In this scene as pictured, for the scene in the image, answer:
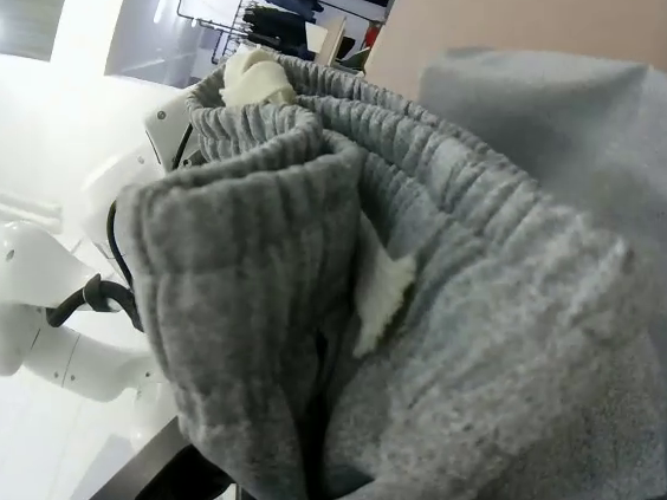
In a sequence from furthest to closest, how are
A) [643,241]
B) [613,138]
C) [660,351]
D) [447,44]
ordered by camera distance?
1. [447,44]
2. [613,138]
3. [643,241]
4. [660,351]

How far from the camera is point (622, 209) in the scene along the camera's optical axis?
16.7 centimetres

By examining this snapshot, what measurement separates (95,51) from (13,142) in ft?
4.301

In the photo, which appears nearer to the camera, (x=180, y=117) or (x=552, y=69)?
(x=552, y=69)

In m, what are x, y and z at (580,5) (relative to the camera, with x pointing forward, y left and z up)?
(0.211, -0.158, 0.157)

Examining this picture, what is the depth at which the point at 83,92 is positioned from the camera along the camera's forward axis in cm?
341.0

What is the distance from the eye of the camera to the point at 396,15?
1.978 ft

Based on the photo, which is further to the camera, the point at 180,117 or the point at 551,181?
the point at 180,117

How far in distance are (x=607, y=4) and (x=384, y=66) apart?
43.7cm

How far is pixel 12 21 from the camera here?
9.522 feet

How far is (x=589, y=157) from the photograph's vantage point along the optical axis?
19.4 centimetres

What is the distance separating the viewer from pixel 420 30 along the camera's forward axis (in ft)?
1.584

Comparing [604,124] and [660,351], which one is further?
[604,124]

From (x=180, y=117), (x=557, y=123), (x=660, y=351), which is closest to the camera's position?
(x=660, y=351)

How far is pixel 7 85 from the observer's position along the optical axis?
3.141 meters

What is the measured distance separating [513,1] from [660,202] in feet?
0.755

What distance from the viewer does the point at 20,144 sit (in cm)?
346.2

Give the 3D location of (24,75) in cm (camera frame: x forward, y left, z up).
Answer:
(314.8, 300.3, 169.5)

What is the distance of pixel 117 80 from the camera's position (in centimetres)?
344.5

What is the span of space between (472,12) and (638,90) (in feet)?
0.803

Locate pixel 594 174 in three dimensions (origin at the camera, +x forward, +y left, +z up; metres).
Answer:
(0.188, -0.133, 0.038)

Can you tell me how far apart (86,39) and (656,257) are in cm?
431.5

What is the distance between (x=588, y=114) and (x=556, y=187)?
45 mm
